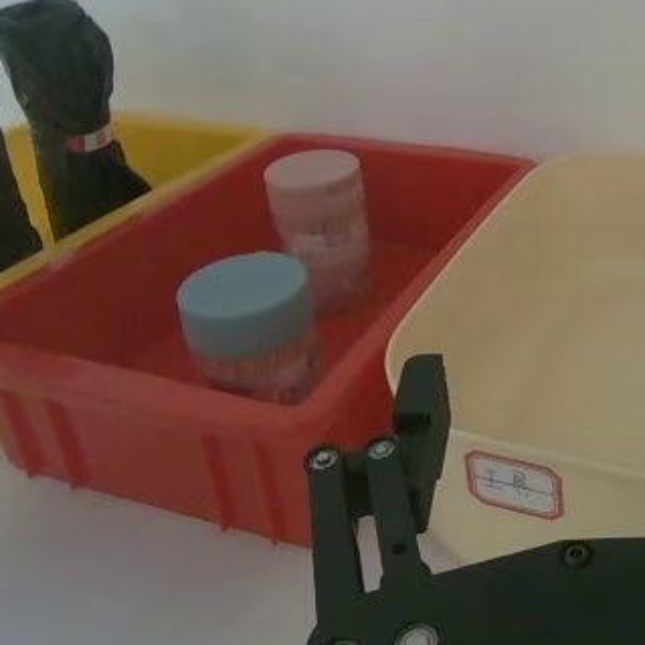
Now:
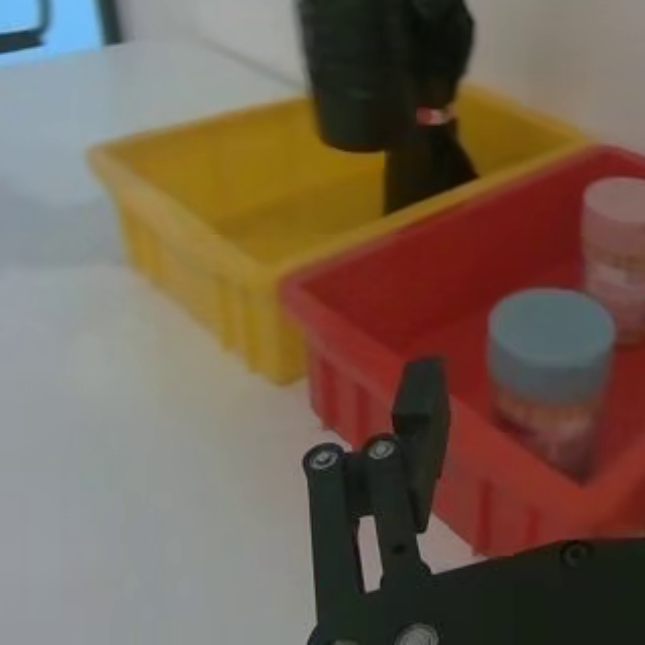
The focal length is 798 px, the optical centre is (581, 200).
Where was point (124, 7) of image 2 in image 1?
out of view
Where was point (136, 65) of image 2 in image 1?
out of view
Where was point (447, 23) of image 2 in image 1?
[71, 41]
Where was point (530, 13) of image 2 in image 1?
[173, 23]
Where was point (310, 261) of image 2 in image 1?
out of view
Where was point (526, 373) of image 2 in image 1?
[223, 331]
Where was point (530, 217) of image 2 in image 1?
[220, 215]
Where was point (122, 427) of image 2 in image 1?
out of view
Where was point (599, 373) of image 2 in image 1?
[298, 313]
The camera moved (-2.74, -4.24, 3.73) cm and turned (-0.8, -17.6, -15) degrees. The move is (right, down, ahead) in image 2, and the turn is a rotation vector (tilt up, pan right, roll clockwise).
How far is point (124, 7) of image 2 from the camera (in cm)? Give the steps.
Same point in image 1: out of view, so can't triangulate
Depth ~ 88.1 cm
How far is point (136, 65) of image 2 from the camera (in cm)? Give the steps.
Same point in image 1: out of view, so can't triangulate
Depth ~ 69.1 cm
